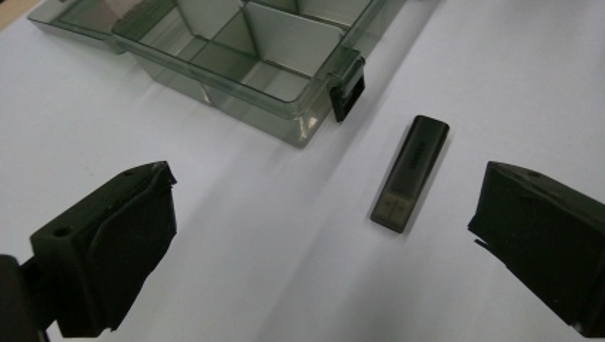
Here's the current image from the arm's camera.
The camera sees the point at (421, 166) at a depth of 148 mm.
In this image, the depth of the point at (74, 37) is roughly 242 mm.
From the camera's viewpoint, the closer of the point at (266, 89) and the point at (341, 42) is the point at (341, 42).
